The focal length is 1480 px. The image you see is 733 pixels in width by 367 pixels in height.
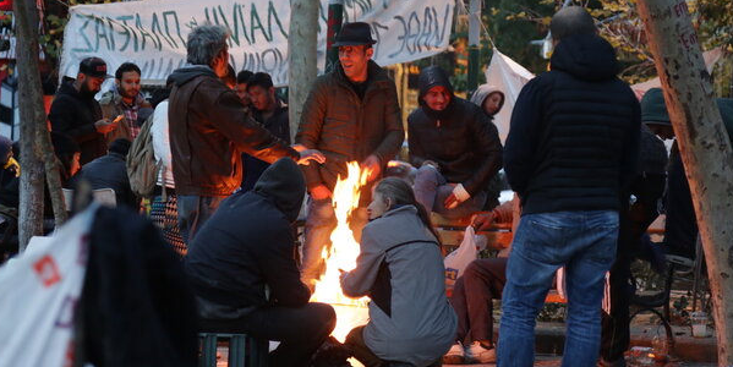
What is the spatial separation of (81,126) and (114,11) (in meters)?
3.74

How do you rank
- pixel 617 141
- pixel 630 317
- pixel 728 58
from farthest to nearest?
pixel 728 58 > pixel 630 317 > pixel 617 141

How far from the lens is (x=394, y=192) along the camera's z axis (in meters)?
8.54

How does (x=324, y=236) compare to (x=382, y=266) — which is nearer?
(x=382, y=266)

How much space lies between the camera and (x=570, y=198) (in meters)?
7.00

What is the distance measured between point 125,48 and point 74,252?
12326 millimetres

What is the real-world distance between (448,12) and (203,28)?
568 centimetres

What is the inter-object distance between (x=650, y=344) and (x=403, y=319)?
144 inches

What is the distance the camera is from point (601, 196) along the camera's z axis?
7.05m

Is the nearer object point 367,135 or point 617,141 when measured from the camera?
point 617,141

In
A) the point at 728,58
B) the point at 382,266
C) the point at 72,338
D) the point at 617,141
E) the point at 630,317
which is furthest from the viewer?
the point at 728,58

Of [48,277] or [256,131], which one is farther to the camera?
[256,131]

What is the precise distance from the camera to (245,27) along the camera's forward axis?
15.7 meters

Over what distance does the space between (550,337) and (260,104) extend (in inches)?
137

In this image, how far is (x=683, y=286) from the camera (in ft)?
47.7

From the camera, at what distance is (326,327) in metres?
8.40

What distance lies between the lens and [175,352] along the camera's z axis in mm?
4020

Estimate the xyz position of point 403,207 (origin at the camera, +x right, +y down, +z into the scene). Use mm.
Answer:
(211, 137, 8514)

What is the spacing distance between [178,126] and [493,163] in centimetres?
285

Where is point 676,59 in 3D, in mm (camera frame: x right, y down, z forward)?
(1795, -720, 8588)

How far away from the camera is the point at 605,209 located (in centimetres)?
707

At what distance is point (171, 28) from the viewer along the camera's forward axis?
626 inches

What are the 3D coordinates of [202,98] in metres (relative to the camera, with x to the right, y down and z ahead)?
(-1.02, -0.53, 9.21)
